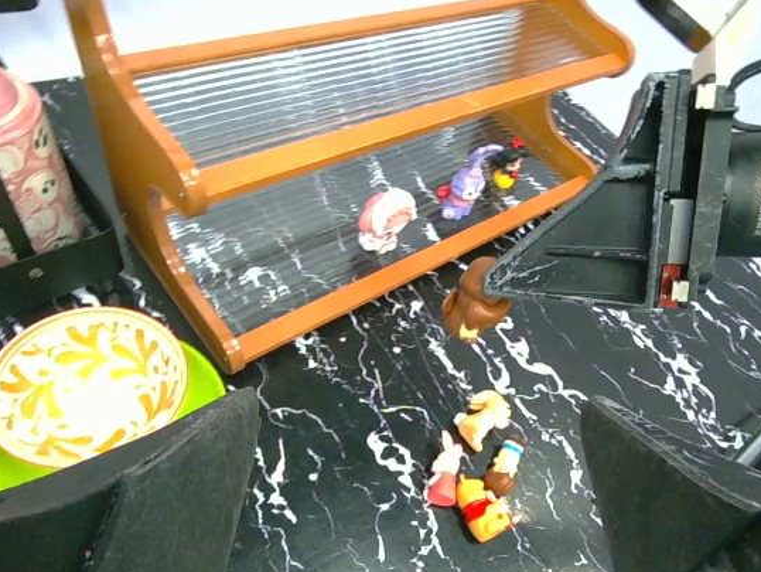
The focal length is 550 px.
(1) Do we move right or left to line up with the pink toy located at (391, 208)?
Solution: left
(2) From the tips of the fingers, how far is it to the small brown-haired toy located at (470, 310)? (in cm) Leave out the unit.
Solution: 14.3
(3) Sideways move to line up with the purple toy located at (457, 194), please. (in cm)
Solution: right by 2.8
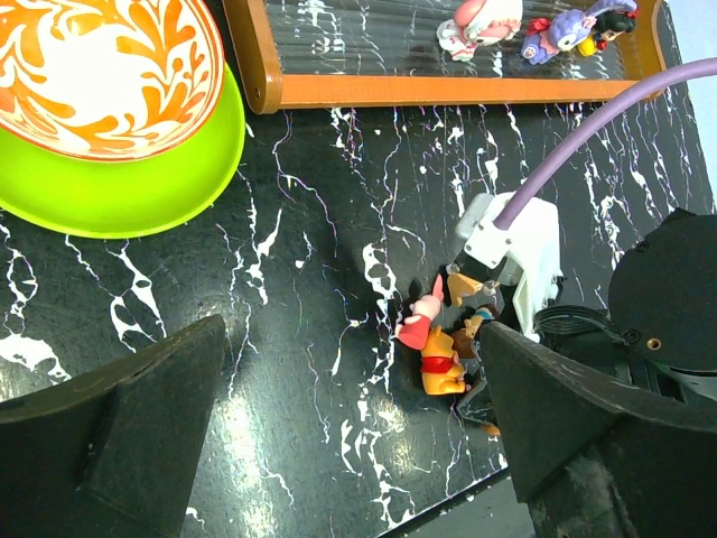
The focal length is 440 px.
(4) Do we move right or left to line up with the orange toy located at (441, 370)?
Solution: right
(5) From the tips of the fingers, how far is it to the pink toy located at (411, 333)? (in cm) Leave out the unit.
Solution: 16.8
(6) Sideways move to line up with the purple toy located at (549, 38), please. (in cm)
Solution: right by 16.8
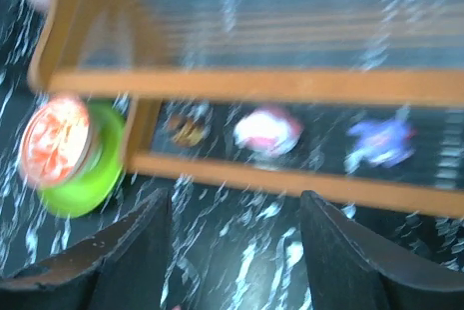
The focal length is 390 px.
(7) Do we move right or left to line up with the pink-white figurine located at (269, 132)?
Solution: right
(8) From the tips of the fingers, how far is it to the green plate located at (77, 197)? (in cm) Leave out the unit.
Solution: 41.7
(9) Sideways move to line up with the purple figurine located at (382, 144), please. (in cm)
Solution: right by 11.3
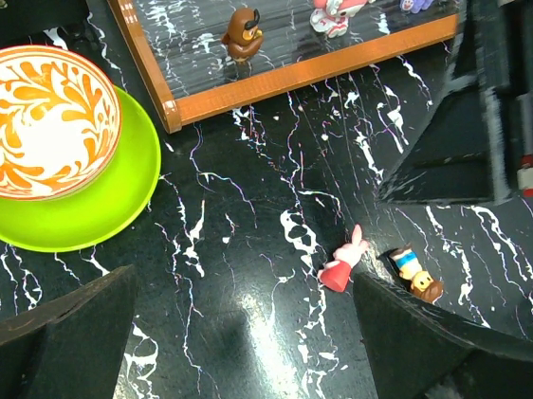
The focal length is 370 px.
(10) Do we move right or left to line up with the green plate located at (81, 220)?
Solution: left
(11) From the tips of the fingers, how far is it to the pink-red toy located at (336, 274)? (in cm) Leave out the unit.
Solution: 16.2
